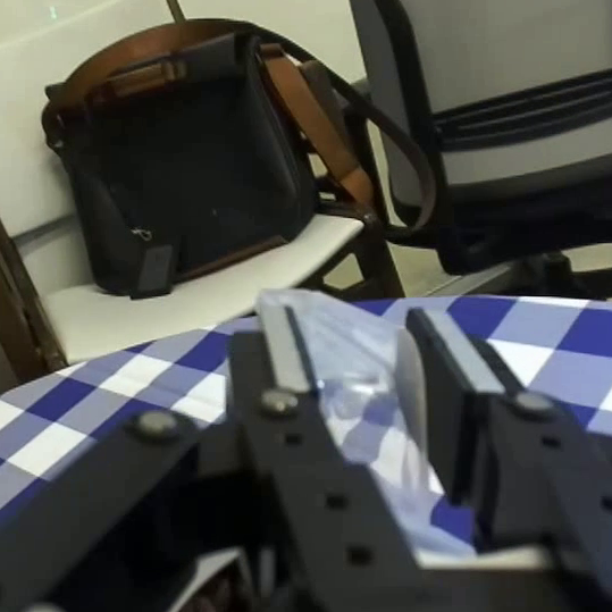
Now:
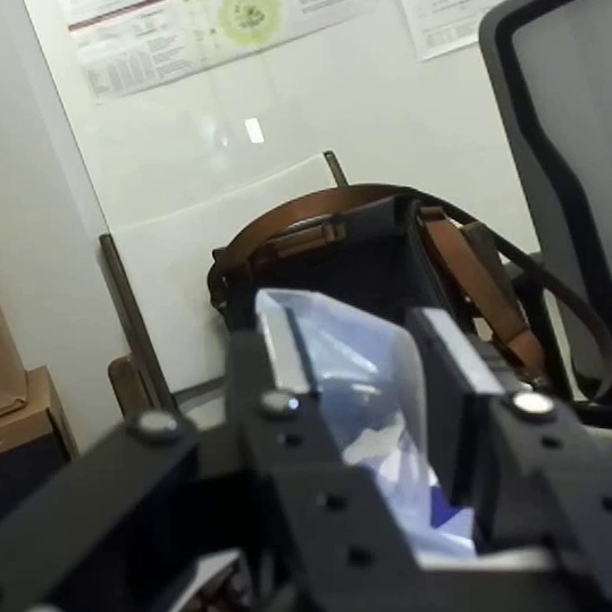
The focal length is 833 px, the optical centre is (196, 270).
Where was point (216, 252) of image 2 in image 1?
[49, 90]
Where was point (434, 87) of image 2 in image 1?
out of view
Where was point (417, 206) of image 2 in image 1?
[257, 43]
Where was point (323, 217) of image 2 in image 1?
[162, 55]
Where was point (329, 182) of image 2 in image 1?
[165, 13]
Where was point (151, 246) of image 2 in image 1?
out of view
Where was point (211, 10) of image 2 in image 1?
out of view
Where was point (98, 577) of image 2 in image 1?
on the gripper
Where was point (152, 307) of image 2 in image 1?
out of view
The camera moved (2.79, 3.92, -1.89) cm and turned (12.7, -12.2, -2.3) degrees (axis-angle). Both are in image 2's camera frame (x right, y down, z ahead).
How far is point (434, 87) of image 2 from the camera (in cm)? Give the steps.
Match in image 1: out of view, so can't triangulate
Depth: about 270.5 cm
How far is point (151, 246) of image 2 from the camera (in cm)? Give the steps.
Match in image 1: out of view, so can't triangulate
Depth: about 137.8 cm
